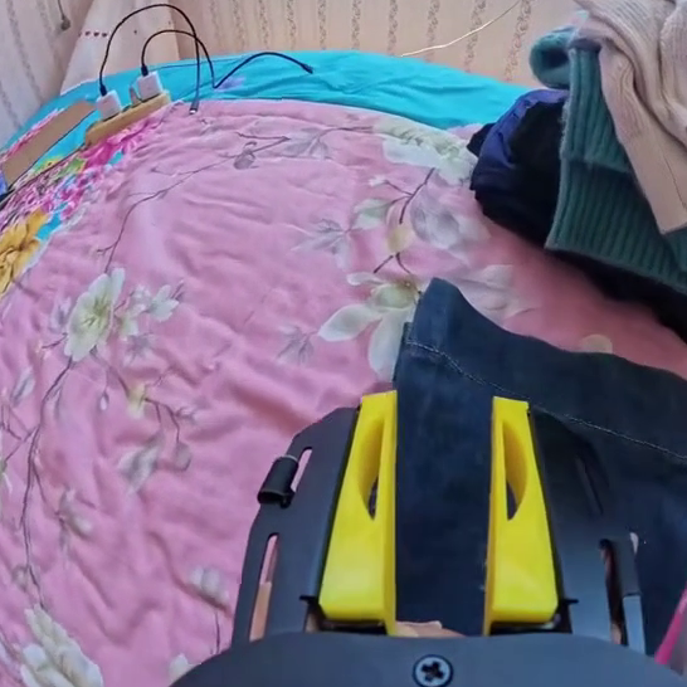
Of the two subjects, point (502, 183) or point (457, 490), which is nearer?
point (457, 490)

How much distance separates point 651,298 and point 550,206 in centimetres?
12.8

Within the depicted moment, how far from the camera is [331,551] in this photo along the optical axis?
69 millimetres

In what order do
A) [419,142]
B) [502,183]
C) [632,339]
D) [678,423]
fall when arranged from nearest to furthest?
[678,423] < [632,339] < [502,183] < [419,142]

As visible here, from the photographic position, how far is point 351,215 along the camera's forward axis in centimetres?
35.1

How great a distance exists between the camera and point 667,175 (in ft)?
0.497

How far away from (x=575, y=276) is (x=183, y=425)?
0.361 m

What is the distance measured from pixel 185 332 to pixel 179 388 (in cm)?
5.1

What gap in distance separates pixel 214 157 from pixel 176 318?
25.1 centimetres

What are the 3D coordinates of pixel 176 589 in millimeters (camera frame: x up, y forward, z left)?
(-163, 208, 132)

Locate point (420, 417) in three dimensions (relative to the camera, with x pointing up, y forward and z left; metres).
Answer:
(-0.044, 0.206, -0.045)

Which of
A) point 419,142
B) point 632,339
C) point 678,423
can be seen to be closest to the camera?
point 678,423

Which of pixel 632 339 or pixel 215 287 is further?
pixel 215 287

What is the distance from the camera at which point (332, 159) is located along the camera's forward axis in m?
0.405

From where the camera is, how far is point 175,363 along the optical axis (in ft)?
0.967

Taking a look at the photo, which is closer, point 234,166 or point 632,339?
point 632,339

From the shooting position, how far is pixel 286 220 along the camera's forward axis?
359mm

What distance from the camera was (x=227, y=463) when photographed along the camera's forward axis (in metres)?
0.244

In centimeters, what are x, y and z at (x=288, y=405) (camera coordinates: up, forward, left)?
(-4.3, 25.5, 4.0)

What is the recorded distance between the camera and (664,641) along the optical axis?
13.0cm

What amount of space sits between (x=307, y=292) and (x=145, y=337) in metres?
0.156

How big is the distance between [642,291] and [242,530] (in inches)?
14.97

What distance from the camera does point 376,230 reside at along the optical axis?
0.334m
